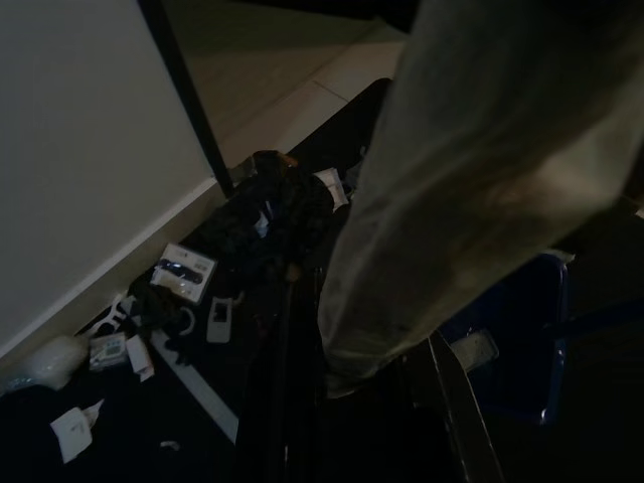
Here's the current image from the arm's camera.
Is the point at (x=141, y=316) less than 12 inches from the camera? Write 1 for yes and 0 for no.
0
Is the point at (x=203, y=274) less than 10 inches from the camera? Write 1 for yes and 0 for no.
0
Is the point at (x=156, y=161) less than 10 inches from the camera? Write 1 for yes and 0 for no.
0
